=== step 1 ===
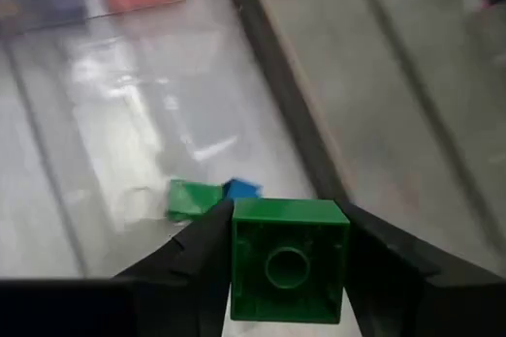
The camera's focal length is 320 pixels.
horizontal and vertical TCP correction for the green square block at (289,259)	0.1 centimeters to the right / 0.2 centimeters down
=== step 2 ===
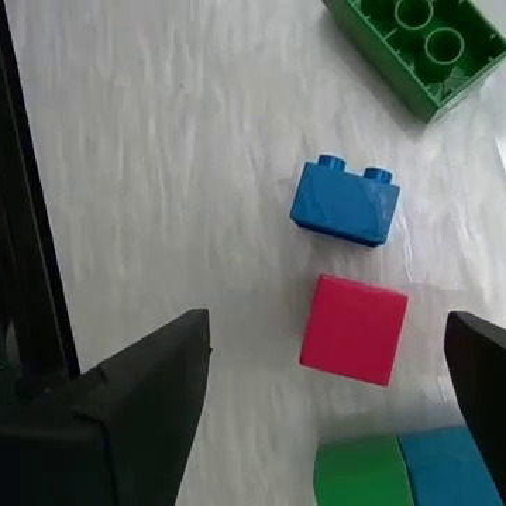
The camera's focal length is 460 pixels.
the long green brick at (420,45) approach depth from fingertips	7.8 centimeters
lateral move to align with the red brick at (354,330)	1.0 centimeters to the right
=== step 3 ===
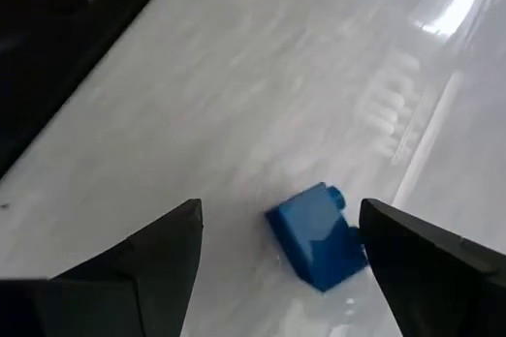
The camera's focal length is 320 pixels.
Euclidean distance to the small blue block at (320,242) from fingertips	1.6 centimeters
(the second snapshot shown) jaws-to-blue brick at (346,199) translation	0.7 centimeters to the right / 2.1 centimeters up / 4.5 centimeters forward
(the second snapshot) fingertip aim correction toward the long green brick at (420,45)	3.4 centimeters to the right / 6.8 centimeters up
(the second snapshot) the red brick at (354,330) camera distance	14.5 centimeters
